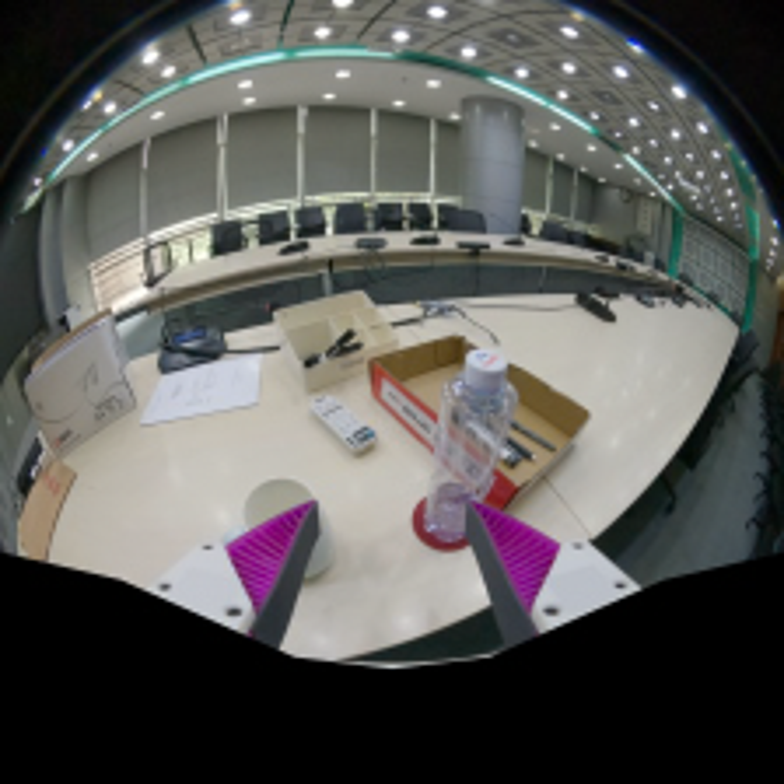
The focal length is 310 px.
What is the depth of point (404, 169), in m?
4.833
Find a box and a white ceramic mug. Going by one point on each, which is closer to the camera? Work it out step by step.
Box: pixel (313, 327), depth ≈ 62.6 cm
White ceramic mug: pixel (271, 498), depth ≈ 27.5 cm
Depths: 27.5 < 62.6
Closer: white ceramic mug
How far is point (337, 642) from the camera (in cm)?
23.1
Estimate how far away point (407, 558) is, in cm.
32.2
